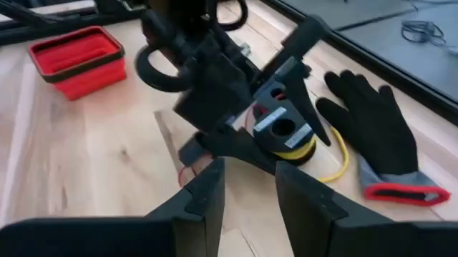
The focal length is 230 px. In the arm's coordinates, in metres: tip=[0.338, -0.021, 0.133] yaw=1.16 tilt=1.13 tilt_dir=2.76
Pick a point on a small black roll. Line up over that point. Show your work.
Small black roll: pixel (285, 134)
Going straight down, the gripper lands: below the image
Gap right in the image ~ 0.035 m
Gap up in the image ~ 0.086 m
Image right, in the arm's axes = (cos(yaw), sin(yaw)) = (cos(1.16), sin(1.16)) = (0.399, 0.917)
Image up, in the arm's axes = (-sin(yaw), cos(yaw)) = (-0.917, 0.399)
Move = gap right * image right + gap up * image up = 0.035 * (0.399, 0.917) + 0.086 * (-0.917, 0.399) = (-0.065, 0.066) m
New position = tip + move = (0.338, -0.021) + (-0.065, 0.066) = (0.273, 0.045) m
Length of the move = sqrt((-0.065)**2 + 0.066**2) = 0.093 m
Lined up already (within 0.02 m)? 0.093 >= 0.02, so no
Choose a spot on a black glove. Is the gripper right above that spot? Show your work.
Black glove: pixel (372, 125)
Going straight down, the gripper lands: below the image
Gap right in the image ~ 0.160 m
Gap up in the image ~ 0.146 m
Image right, in the arm's axes = (cos(yaw), sin(yaw)) = (cos(1.16), sin(1.16)) = (0.399, 0.917)
Image up, in the arm's axes = (-sin(yaw), cos(yaw)) = (-0.917, 0.399)
Move = gap right * image right + gap up * image up = 0.160 * (0.399, 0.917) + 0.146 * (-0.917, 0.399) = (-0.070, 0.205) m
New position = tip + move = (0.338, -0.021) + (-0.070, 0.205) = (0.268, 0.184) m
Length of the move = sqrt((-0.070)**2 + 0.205**2) = 0.217 m
Lined up (within 0.02 m)? 0.217 >= 0.02, so no
